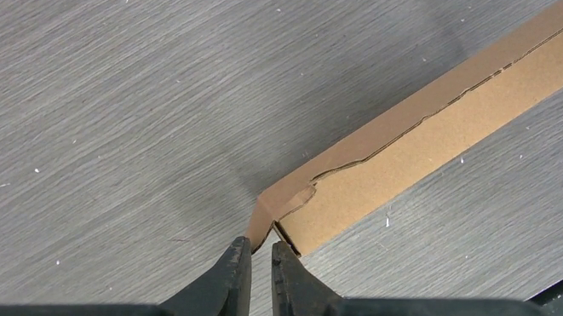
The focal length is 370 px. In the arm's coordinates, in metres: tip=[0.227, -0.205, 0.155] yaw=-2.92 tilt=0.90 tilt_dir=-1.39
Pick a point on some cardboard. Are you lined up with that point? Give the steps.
Cardboard: at (327, 195)
Spot straight below the gripper: (252, 229)
Error right in the picture ≈ 0.029 m
Error up in the picture ≈ 0.020 m
Picture right, in the arm's axes = (cos(yaw), sin(yaw)) = (cos(-2.92), sin(-2.92)) = (-0.976, -0.220)
Picture up, in the arm's axes = (-sin(yaw), cos(yaw)) = (0.220, -0.976)
Move = error right × picture right + error up × picture up = 0.029 × (-0.976, -0.220) + 0.020 × (0.220, -0.976) = (-0.024, -0.026) m
New position = tip + move = (0.227, -0.205) + (-0.024, -0.026) = (0.203, -0.231) m
Distance to move = √((-0.024)² + (-0.026)²) = 0.035 m
Lined up (within 0.02 m)? 0.035 ≥ 0.02, so no
